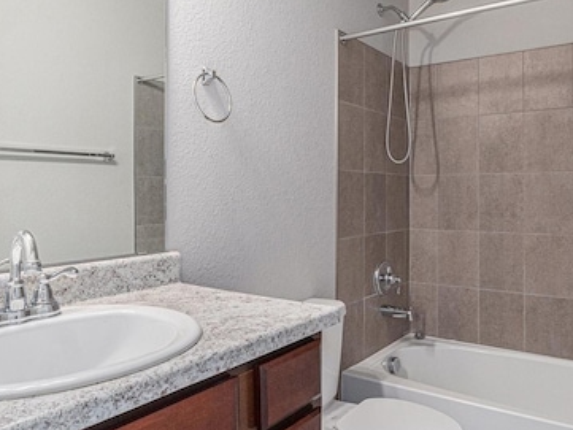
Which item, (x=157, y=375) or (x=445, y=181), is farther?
(x=445, y=181)

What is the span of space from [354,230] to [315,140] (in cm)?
50

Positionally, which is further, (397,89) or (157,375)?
(397,89)

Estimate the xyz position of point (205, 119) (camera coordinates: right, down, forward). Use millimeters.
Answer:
(-246, -299, 1525)

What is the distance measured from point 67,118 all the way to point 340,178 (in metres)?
1.21

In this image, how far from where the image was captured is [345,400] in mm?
2220

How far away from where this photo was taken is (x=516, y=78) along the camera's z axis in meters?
2.32

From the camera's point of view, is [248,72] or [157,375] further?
[248,72]

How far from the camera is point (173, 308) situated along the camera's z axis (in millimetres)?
1119

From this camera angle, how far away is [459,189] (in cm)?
253

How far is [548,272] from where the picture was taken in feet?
7.46

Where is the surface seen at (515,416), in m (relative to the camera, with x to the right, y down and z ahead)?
(0.85, 0.75, 1.75)

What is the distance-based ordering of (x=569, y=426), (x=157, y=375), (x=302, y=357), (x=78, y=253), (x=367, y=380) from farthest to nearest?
1. (x=367, y=380)
2. (x=569, y=426)
3. (x=78, y=253)
4. (x=302, y=357)
5. (x=157, y=375)

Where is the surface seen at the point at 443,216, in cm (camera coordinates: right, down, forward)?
(87, 1, 259)

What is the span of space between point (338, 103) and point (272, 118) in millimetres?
474

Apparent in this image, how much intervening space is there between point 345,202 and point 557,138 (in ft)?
3.58

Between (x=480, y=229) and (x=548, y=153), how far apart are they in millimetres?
509

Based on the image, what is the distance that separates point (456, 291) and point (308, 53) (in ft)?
4.87

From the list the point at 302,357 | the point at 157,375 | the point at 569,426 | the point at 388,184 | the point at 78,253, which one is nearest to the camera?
the point at 157,375

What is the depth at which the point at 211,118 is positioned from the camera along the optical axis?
1.55 metres

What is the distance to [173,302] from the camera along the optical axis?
3.89 ft

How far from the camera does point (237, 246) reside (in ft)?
5.41

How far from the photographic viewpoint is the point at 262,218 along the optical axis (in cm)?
176
